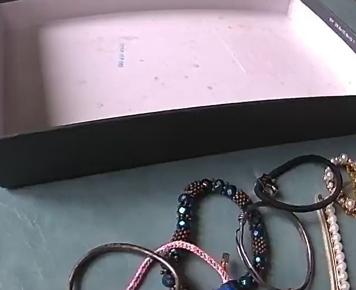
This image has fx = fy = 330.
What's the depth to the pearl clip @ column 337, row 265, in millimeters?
160
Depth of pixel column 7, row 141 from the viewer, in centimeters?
12.7
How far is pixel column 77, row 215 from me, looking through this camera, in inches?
6.0
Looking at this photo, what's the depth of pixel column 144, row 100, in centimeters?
20.8
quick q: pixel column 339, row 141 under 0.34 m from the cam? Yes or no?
yes
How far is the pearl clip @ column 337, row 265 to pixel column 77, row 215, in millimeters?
143
